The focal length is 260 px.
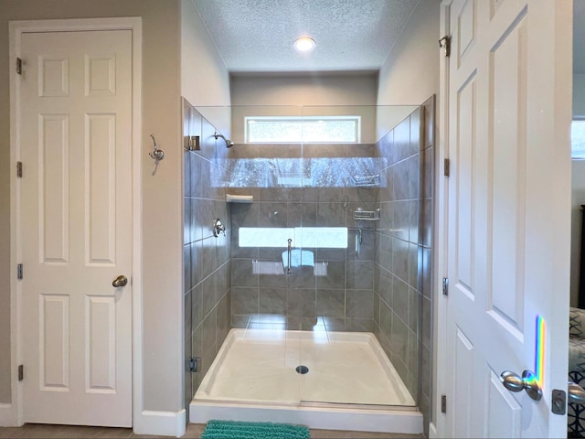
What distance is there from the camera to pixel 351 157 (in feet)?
8.53

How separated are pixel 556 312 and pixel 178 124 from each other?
1.81m

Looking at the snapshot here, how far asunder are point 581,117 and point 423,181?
77cm

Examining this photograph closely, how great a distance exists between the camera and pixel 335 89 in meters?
2.82

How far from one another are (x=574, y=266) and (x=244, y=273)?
2.47 m

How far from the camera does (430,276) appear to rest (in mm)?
1552

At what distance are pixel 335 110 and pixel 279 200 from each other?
106 cm

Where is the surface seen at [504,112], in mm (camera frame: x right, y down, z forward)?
(672, -341, 821)

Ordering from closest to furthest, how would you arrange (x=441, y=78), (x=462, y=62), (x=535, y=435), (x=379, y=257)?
(x=535, y=435), (x=462, y=62), (x=441, y=78), (x=379, y=257)

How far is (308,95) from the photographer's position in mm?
2840

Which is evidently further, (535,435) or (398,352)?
(398,352)

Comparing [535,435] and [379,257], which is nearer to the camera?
[535,435]

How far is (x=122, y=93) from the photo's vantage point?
1560 millimetres

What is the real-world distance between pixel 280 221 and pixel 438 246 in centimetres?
152

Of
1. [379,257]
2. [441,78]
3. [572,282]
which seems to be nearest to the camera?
[441,78]

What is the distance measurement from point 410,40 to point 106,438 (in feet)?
10.8

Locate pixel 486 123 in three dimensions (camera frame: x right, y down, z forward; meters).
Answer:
(0.70, -0.35, 0.93)

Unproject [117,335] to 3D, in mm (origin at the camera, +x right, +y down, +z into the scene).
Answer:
(-1080, 713, 1594)

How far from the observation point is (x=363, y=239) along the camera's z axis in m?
2.57

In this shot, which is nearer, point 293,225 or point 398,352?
point 398,352

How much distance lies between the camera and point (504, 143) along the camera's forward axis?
2.70 feet

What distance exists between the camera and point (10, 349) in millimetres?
1616

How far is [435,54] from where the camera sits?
1.50 metres
